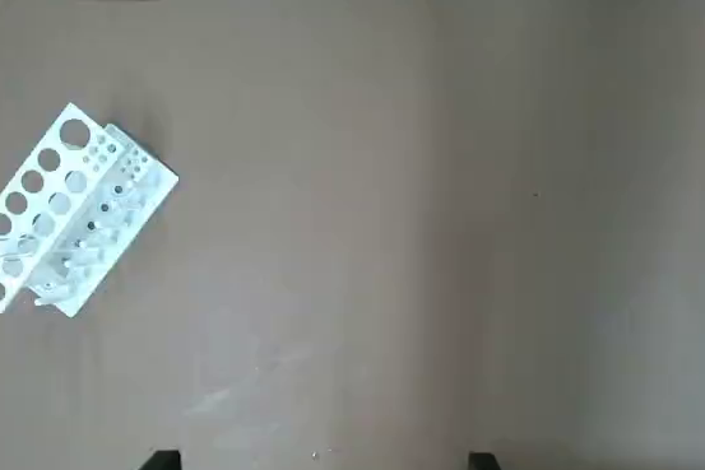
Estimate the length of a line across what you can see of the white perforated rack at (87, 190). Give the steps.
True size ≈ 14.1 cm
Opposite edges: (8, 183), (114, 264)
Size in pixels = √((114 - 8)² + (264 - 183)²) = 133 px
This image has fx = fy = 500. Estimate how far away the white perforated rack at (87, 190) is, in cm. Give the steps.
Distance = focal length × true size / size in pixels = 500 × 14.1 / 133 = 53.0 cm
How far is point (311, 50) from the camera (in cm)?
57.4
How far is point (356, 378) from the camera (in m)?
0.624
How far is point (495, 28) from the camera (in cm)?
57.2
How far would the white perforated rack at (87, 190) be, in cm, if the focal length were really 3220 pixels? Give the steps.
Distance = focal length × true size / size in pixels = 3220 × 14.1 / 133 = 341.4 cm
